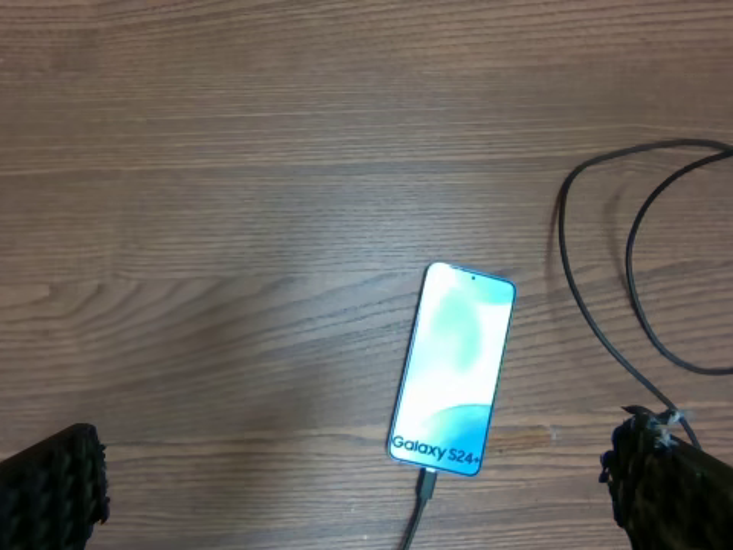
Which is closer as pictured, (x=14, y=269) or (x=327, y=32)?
(x=14, y=269)

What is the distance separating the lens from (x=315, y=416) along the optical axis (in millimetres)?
385

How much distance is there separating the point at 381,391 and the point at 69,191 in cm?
29.1

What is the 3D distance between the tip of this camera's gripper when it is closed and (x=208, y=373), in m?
0.308

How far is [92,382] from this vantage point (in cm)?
36.4

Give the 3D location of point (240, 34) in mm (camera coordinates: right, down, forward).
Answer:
(-106, -202, 411)

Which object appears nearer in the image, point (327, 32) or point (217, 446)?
point (217, 446)

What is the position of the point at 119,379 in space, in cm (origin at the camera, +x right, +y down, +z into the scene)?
(-18.8, 7.9, 36.7)

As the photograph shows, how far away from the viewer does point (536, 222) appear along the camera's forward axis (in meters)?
0.428

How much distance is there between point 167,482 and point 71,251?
0.627 ft

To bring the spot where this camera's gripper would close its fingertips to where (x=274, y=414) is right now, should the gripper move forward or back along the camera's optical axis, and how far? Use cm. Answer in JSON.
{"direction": "forward", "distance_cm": 28.5}

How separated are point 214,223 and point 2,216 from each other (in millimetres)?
162

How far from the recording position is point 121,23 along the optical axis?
39.8 centimetres

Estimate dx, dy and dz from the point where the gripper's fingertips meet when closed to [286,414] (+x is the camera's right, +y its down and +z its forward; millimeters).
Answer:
(-57, 74, 287)

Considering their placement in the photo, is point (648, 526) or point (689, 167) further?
point (689, 167)

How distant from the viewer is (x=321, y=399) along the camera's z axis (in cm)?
38.7

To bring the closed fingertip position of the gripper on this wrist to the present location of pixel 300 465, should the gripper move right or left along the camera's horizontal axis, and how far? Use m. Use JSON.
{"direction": "left", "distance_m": 0.046}

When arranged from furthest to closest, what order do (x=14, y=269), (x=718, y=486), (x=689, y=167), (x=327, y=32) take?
(x=689, y=167) > (x=327, y=32) > (x=14, y=269) > (x=718, y=486)

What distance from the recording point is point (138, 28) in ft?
1.310

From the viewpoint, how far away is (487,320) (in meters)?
0.403

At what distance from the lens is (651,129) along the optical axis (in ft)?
1.488

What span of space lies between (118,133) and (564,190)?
0.373 metres

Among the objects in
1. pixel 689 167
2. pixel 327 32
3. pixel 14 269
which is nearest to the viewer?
pixel 14 269

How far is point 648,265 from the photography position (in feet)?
1.439

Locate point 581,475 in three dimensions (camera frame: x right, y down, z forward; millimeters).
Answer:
(174, 163, 409)

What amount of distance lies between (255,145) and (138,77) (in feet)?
0.364

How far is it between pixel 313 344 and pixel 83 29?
1.045 feet
